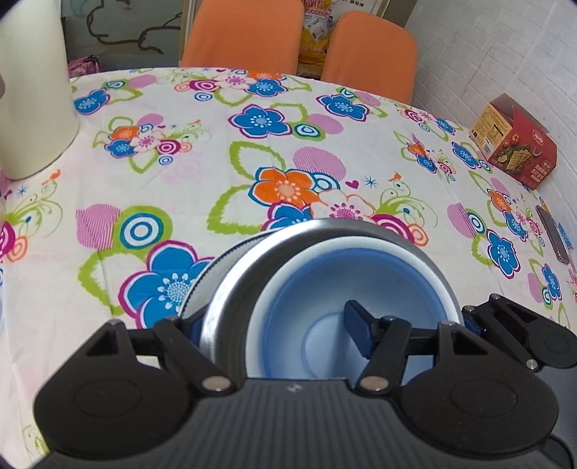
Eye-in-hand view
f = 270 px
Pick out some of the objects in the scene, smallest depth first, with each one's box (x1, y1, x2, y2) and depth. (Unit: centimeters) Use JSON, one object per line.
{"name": "stainless steel bowl", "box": [200, 219, 462, 383], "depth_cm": 10.9}
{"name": "blue bowl", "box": [246, 239, 459, 384], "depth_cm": 14.0}
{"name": "orange chair", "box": [181, 0, 304, 74], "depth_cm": 65.1}
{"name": "orange chair", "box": [321, 11, 417, 104], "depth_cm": 76.1}
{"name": "yellow snack bag", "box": [299, 0, 333, 65], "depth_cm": 91.0}

